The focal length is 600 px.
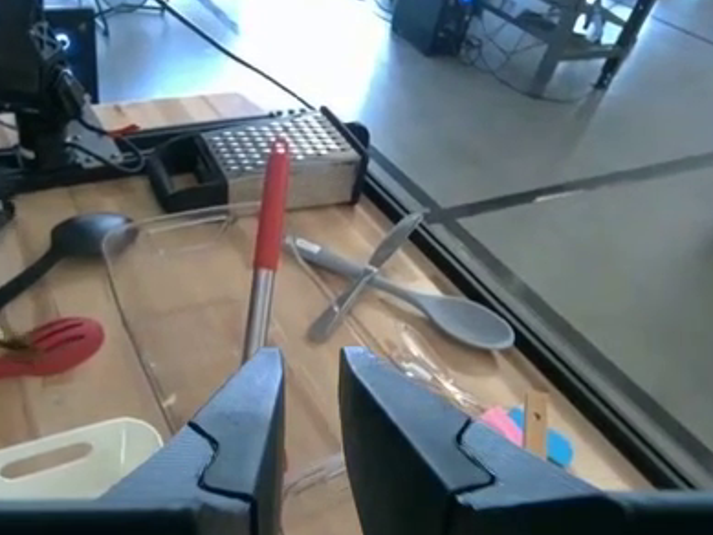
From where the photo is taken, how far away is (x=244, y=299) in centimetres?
59.2

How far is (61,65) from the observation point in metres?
0.591

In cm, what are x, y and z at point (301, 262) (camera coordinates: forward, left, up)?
(65.3, 6.2, 0.5)

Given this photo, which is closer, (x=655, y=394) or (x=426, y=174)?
(x=655, y=394)

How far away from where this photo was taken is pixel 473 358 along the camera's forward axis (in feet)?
1.981

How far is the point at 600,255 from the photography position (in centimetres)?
241.2

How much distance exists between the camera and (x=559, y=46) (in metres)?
3.448

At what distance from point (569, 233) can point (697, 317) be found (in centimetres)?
52.0

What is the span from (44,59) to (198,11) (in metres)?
3.316

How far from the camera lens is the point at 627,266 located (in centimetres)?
239.8

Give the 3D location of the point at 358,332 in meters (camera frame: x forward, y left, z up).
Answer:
(0.593, 0.000, -0.064)

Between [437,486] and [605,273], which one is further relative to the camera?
[605,273]

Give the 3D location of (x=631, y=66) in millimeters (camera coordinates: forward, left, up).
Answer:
(4079, -1714, 1267)

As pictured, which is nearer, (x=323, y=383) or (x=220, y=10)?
(x=323, y=383)

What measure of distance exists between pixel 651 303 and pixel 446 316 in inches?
74.23

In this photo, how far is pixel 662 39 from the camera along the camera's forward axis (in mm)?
4657

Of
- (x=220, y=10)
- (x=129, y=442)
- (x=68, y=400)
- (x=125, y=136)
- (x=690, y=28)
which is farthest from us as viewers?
(x=690, y=28)

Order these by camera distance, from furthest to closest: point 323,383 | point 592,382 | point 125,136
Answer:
point 125,136, point 592,382, point 323,383

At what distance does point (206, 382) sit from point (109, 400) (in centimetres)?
8.3

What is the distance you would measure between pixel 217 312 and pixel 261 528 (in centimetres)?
52.1

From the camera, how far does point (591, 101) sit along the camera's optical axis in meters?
3.563

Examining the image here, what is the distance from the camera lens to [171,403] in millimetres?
477

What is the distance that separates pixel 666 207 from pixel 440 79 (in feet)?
4.351
